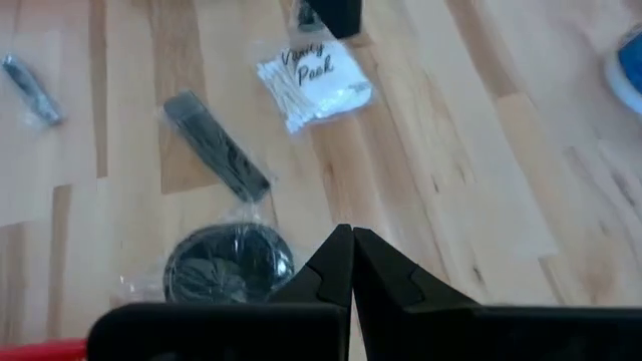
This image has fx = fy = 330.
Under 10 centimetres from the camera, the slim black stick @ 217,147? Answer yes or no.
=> no
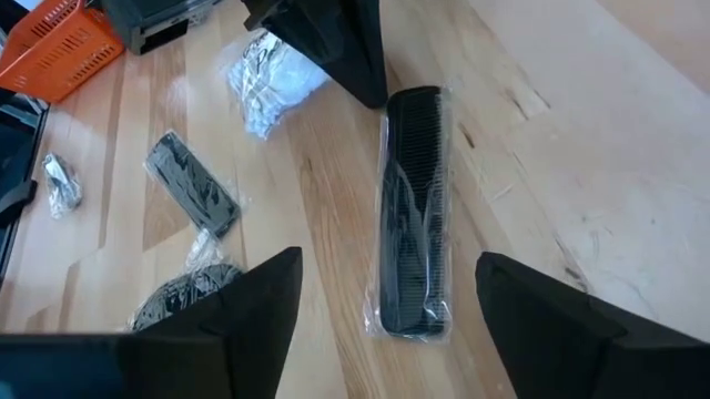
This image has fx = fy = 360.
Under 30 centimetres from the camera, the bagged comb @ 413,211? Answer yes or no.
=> yes
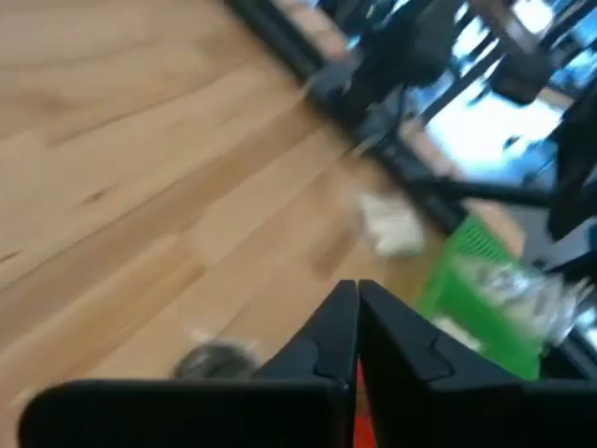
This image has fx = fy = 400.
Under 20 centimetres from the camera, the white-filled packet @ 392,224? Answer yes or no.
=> no
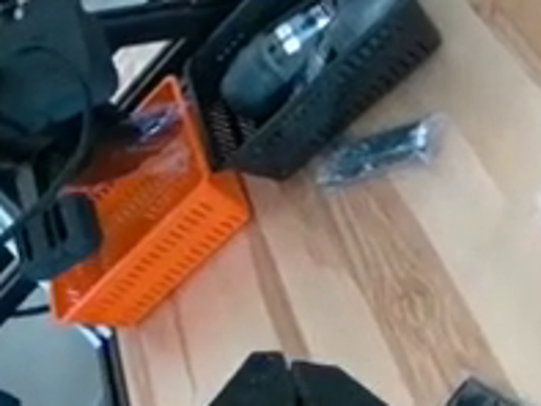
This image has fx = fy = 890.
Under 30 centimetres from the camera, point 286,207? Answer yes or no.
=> no
